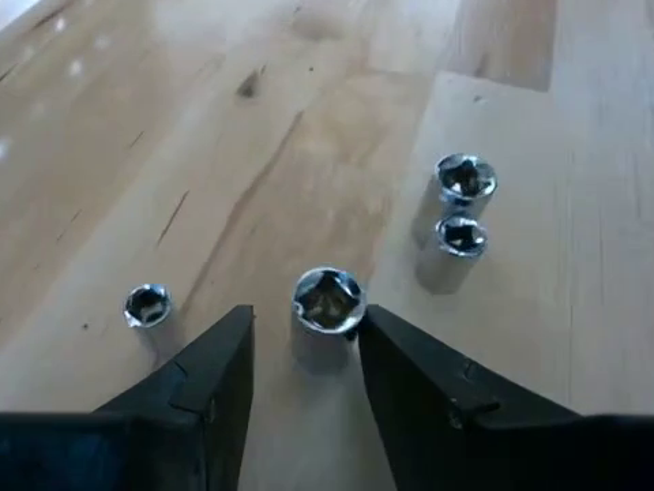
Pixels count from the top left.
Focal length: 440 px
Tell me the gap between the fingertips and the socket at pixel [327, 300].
Approx. 11 mm.

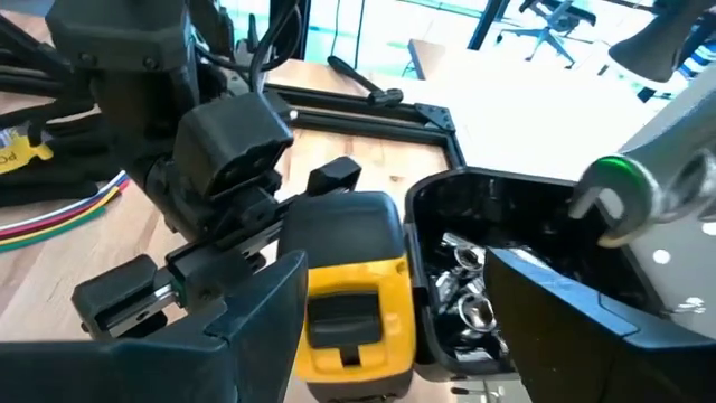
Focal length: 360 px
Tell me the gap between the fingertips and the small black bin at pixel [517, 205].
Approx. 122 mm.

